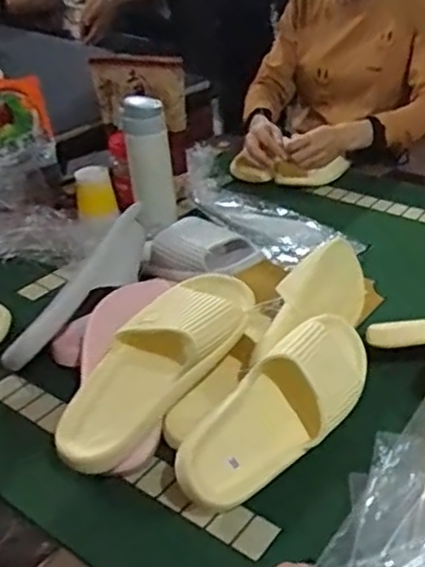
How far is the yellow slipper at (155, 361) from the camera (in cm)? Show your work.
Edges: (228, 275), (77, 471)
True size parallel to the image plane: about 26.9 cm
Size in pixels = sqrt((228 - 77)^2 + (471 - 275)^2) = 247 px
Focal length: about 640 px
Distance from the camera = focal length * true size / size in pixels = 640 * 26.9 / 247 = 69.7 cm
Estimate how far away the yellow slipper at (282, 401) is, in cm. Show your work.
Edges: (357, 331), (189, 499)
True size parallel to the image plane: about 24.9 cm
Size in pixels = sqrt((357 - 189)^2 + (499 - 331)^2) = 238 px
Distance from the camera = focal length * true size / size in pixels = 640 * 24.9 / 238 = 67.0 cm
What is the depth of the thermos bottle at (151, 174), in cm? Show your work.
Edges: (132, 95), (156, 234)
True size parallel to the image plane: about 23.3 cm
Size in pixels = sqrt((156 - 132)^2 + (234 - 95)^2) = 141 px
Distance from the camera = focal length * true size / size in pixels = 640 * 23.3 / 141 = 105.8 cm
